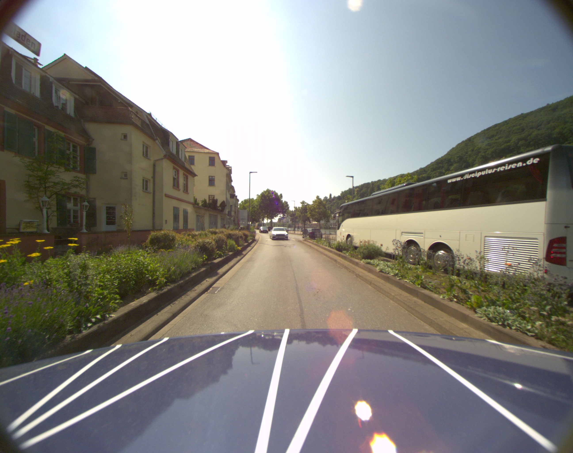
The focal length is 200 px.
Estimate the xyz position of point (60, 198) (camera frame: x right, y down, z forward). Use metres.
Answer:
(-11.31, -1.51, 10.03)

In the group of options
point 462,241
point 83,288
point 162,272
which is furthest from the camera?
point 462,241

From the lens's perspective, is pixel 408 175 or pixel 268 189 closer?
pixel 408 175

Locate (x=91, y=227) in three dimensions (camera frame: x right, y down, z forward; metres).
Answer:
(-12.52, -0.10, 12.85)

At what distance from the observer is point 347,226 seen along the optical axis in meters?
14.5

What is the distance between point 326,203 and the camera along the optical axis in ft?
134

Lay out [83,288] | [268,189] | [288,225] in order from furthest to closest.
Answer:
[268,189], [288,225], [83,288]

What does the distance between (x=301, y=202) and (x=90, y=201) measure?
148 ft

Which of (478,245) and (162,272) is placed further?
(478,245)

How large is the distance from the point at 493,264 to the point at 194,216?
78.3ft

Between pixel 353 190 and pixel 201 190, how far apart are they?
87.6ft

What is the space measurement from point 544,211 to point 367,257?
4242 millimetres

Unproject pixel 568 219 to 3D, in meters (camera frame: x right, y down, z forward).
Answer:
(5.46, -0.19, 3.91)

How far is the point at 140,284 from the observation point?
3.88 metres

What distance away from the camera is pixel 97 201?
13.0 m

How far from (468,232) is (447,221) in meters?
0.76

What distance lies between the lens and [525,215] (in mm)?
4555

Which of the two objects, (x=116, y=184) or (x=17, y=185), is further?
(x=116, y=184)

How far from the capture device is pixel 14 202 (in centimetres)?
920

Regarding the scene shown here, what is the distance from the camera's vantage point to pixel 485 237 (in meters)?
5.36

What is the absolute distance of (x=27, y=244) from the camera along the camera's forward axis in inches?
285

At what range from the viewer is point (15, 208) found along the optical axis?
9.23 m

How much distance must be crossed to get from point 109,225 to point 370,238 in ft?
61.7
